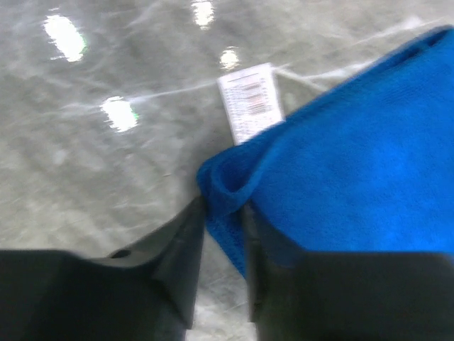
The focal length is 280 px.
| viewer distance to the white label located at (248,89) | 13.9 centimetres |
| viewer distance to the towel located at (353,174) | 14.4 centimetres |
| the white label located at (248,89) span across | 2.6 centimetres |
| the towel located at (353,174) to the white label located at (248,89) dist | 7.0 centimetres |
